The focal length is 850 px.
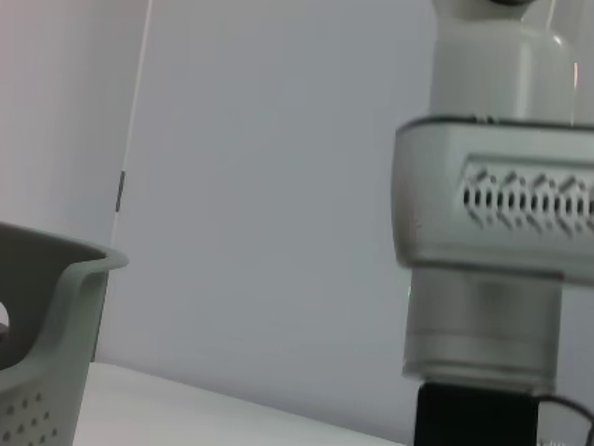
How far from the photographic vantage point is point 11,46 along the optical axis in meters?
0.689

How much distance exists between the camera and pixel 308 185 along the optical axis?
0.855 metres

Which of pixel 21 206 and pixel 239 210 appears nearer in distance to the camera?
pixel 21 206

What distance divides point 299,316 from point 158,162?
0.216m

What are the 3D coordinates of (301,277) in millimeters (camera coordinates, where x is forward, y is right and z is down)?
(862, 4, 55)

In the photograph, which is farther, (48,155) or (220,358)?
(220,358)

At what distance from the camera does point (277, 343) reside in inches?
34.26

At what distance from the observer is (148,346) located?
0.899 m

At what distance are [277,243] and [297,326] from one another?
8.7 cm

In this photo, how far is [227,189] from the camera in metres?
0.873

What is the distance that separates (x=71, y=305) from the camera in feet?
1.060

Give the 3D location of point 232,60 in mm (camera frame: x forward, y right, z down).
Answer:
(864, -64, -162)

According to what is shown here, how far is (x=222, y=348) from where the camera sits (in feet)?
2.896

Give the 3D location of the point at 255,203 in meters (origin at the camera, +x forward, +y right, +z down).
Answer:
(0.868, -0.043, -0.020)

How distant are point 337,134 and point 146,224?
0.727 feet

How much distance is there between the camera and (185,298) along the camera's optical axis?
0.888m

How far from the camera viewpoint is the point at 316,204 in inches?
33.64

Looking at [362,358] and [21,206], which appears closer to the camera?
[21,206]

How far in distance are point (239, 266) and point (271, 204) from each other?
0.072m

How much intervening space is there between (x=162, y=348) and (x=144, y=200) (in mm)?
158

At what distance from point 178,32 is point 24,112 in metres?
0.214
